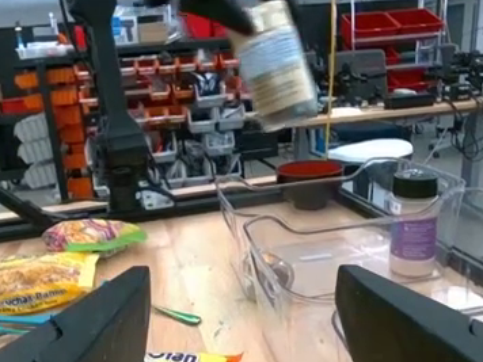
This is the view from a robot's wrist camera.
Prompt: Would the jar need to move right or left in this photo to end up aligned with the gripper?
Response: left

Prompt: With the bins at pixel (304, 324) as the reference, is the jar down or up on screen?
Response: up

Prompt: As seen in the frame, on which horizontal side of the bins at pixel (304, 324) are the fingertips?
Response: left

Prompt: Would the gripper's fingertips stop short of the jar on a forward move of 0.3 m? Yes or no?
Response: no

